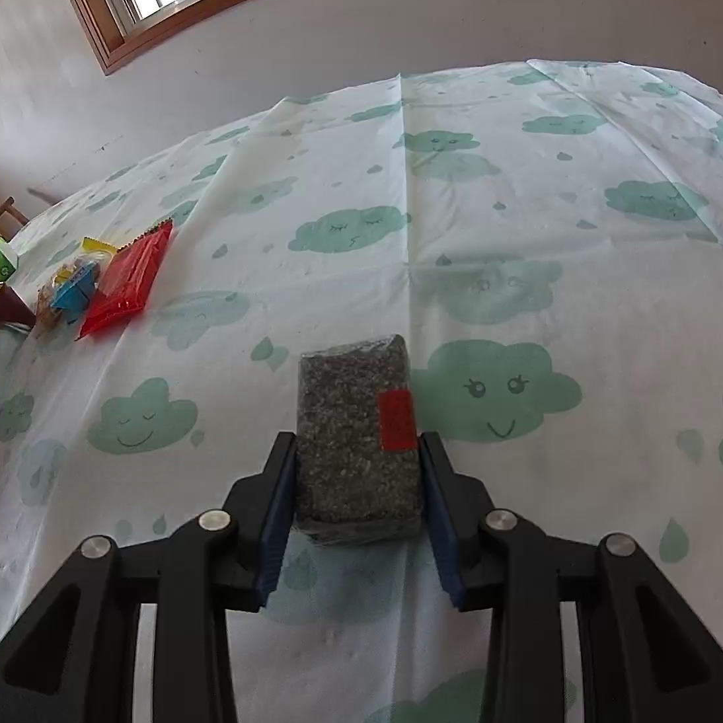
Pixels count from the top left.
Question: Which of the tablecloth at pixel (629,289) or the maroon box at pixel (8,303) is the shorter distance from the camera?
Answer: The tablecloth.

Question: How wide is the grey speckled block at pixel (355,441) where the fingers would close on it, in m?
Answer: 0.034 m.

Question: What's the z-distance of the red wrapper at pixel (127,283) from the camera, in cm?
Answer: 24.1 cm.

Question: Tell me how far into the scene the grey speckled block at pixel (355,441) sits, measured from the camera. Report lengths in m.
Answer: 0.112 m.

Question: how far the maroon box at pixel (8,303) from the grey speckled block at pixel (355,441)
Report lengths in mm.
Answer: 354 mm.

